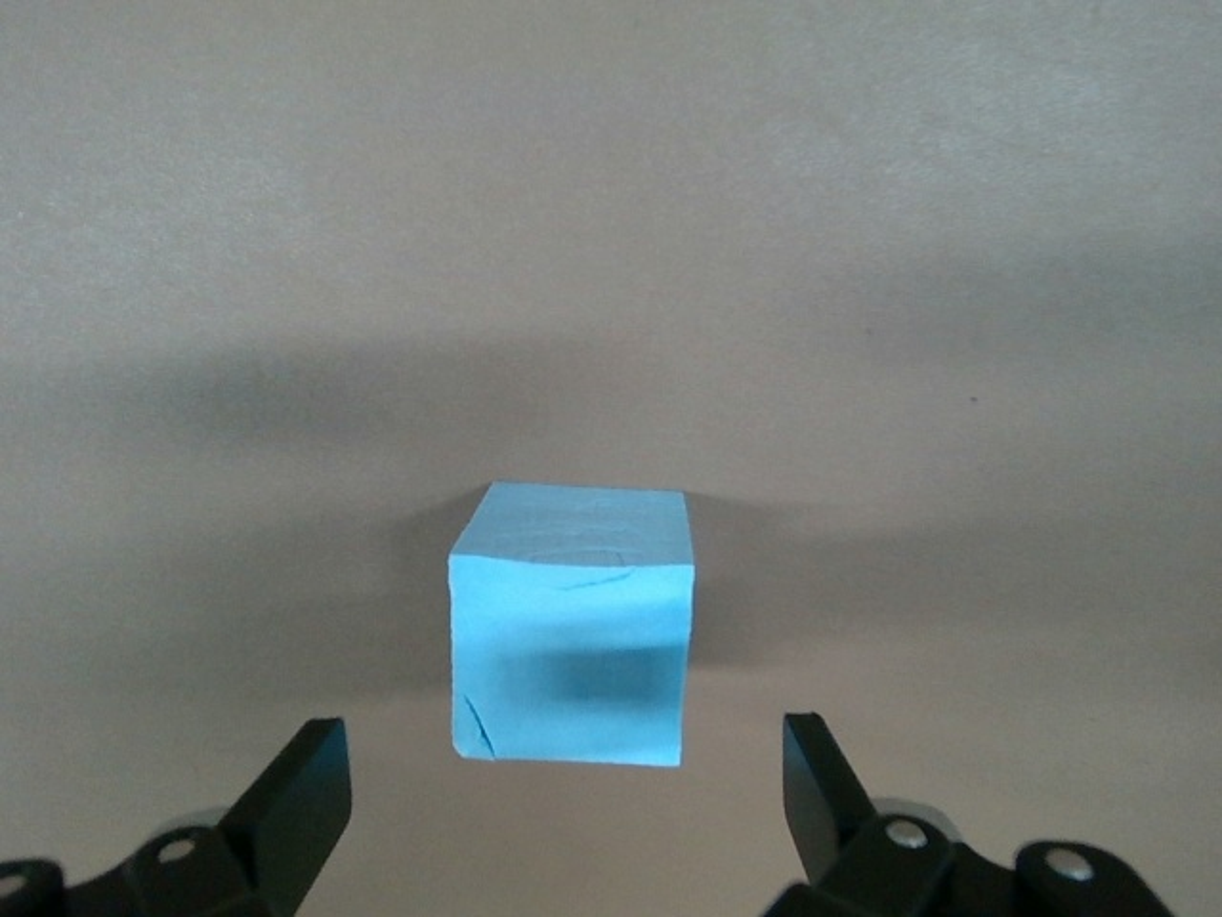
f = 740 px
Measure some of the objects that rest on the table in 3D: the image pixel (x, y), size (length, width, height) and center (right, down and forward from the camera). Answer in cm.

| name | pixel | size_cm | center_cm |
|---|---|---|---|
| blue cube | [571, 608] | [5.9, 5.8, 5.8] | [-1.0, 4.2, 21.0] |

